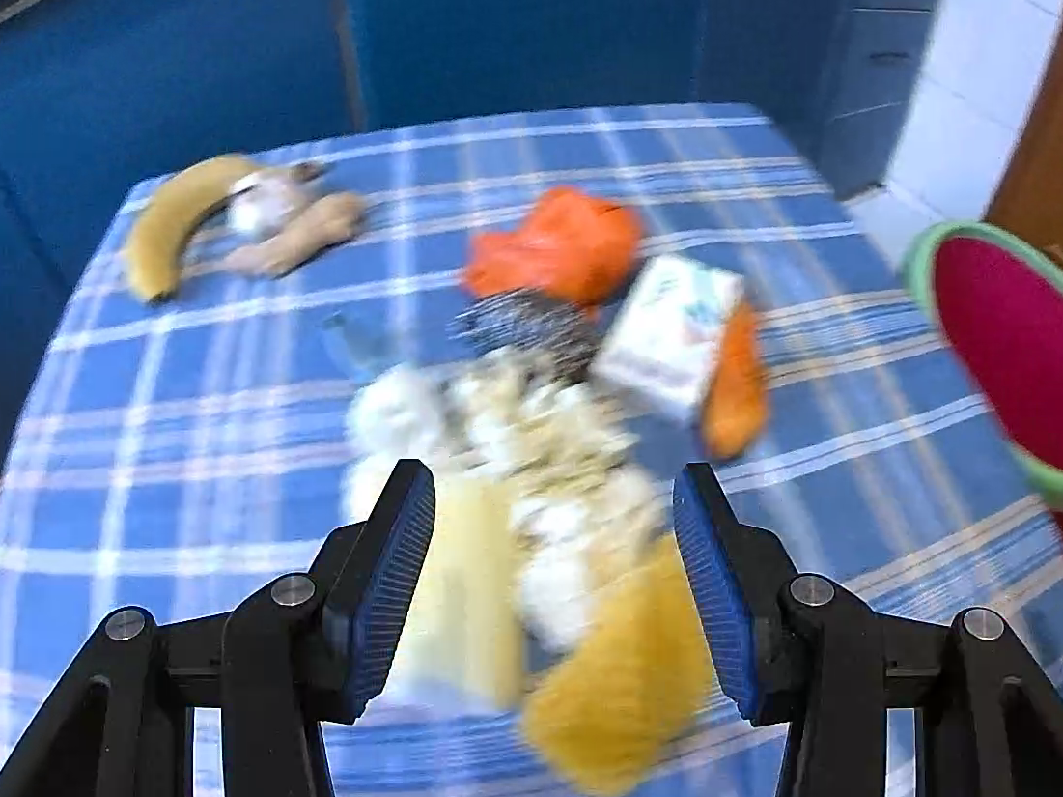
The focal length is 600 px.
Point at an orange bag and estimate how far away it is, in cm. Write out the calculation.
Position in the image: (564, 250)
Edges: (475, 235), (641, 257)
Size in pixels = sqrt((641 - 475)^2 + (257 - 235)^2) = 167 px
Physical size ≈ 8.6 cm
Distance = focal length * physical size / size in pixels = 600 * 8.6 / 167 = 30.9 cm
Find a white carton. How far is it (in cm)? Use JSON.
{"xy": [670, 337], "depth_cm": 27.4}
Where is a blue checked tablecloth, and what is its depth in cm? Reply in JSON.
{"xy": [207, 434], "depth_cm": 25.1}
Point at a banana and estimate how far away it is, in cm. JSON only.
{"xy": [178, 231], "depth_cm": 33.5}
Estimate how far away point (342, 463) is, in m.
0.246
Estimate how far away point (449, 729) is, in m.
0.171
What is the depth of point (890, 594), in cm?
20.3
